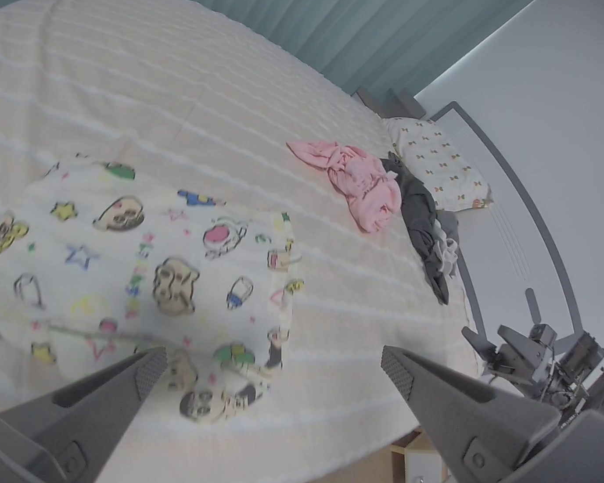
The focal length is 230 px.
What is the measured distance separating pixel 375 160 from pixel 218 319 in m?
0.52

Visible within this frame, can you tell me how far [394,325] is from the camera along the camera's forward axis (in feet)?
1.42

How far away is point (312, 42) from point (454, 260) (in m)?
1.37

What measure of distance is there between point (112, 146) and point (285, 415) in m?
0.39

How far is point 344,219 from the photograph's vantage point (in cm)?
47.4

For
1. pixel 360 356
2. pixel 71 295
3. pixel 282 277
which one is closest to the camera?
pixel 71 295

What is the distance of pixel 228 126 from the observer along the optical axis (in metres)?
0.38

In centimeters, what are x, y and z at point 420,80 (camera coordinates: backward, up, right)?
(-141.6, 119.8, 92.8)

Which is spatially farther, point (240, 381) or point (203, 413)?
point (240, 381)

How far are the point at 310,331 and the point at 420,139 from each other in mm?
1248

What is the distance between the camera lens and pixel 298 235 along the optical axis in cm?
36.3

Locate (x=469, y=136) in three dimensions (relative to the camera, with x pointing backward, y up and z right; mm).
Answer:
(-1118, 608, 1004)

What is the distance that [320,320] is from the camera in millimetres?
317

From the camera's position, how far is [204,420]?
0.493ft

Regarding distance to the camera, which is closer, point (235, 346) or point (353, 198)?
point (235, 346)

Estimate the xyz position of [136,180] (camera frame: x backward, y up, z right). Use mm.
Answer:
(-196, 65, -172)

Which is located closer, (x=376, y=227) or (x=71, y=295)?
(x=71, y=295)

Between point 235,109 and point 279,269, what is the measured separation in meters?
0.36

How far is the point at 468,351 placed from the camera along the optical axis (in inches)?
26.89

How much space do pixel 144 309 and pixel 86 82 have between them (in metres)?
0.38

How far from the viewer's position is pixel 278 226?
29.7 centimetres

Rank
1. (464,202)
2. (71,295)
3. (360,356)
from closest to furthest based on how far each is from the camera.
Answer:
1. (71,295)
2. (360,356)
3. (464,202)

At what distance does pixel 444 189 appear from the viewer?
38.27 inches
